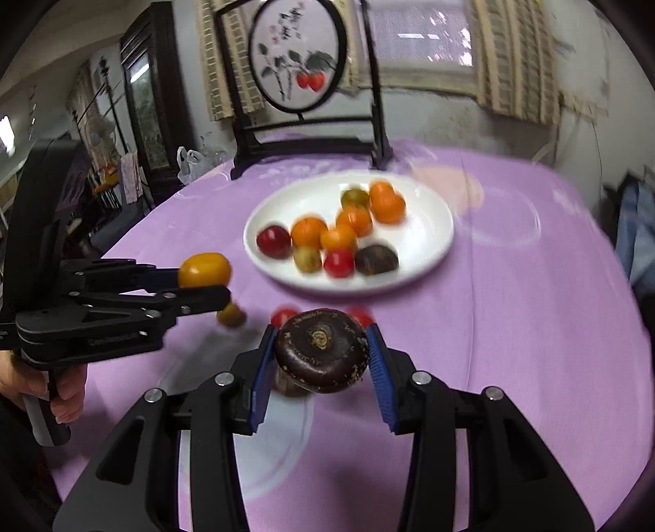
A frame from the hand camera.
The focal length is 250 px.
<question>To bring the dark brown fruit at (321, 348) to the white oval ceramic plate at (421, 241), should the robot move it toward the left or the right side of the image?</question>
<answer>right</answer>
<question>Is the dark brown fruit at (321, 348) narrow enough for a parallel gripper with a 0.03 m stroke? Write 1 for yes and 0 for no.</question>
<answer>0</answer>
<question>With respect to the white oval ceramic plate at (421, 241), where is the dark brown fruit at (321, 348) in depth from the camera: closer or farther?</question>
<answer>closer</answer>
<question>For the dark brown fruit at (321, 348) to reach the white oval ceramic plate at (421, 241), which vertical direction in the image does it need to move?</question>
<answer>up</answer>
